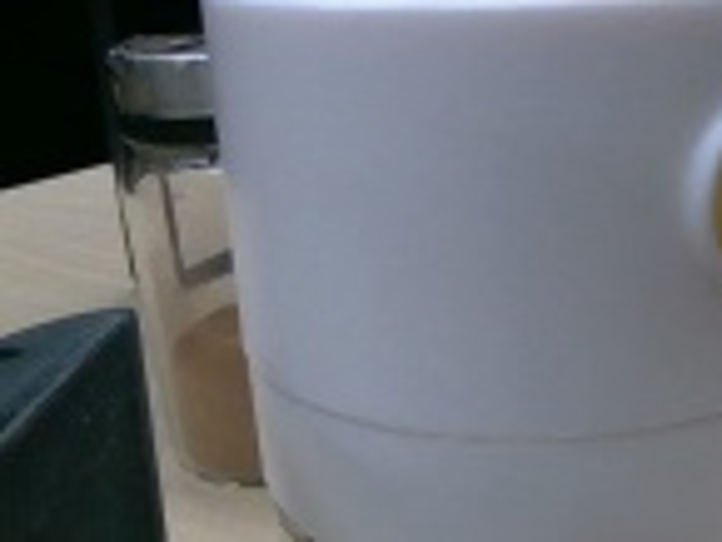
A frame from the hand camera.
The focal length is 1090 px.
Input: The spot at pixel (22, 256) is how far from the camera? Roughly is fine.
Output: 25 in
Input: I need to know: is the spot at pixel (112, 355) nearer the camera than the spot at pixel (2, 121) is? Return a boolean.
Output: True
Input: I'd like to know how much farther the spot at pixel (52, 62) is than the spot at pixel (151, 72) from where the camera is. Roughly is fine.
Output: 49 in
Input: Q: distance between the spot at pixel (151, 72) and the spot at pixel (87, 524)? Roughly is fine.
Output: 9 in
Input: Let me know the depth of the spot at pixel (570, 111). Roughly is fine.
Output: 3 in
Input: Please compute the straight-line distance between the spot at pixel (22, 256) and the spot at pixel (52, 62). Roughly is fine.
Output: 39 in
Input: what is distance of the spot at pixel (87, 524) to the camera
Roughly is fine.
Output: 3 in
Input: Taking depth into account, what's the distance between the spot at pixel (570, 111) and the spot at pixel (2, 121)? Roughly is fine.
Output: 60 in
